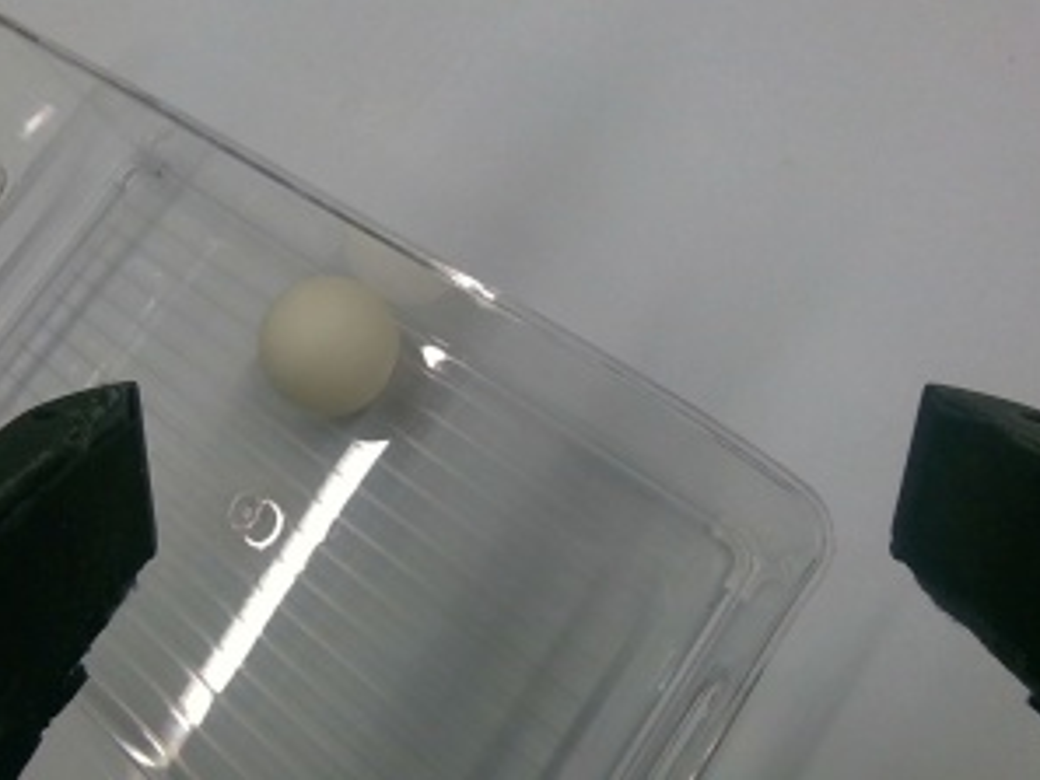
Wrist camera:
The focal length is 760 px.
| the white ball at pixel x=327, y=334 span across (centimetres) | 4 |
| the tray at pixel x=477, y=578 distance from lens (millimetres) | 220 |
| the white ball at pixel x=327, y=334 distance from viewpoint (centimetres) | 23 |
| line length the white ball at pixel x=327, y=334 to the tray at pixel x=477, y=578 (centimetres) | 8 |
